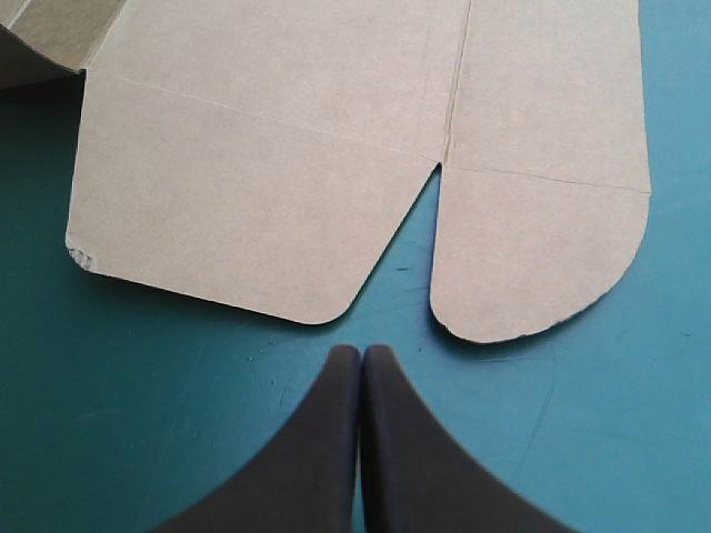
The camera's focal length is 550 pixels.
Give me the range from the camera to the spot at pixel (302, 369). Report lengths in metres.
Answer: 0.227 m
Give me the range from the camera to the spot at pixel (24, 118). Report lengths in metres.
Answer: 0.297 m
Give me the range from the camera to the spot at pixel (423, 30). Report lengths in metres.
Answer: 0.326 m
Give me the range from the camera to the spot at pixel (163, 190). Report lengths in metres.
Answer: 0.271 m
Give me the range from the camera to the spot at pixel (509, 119). Report lengths in metres.
Answer: 0.290 m
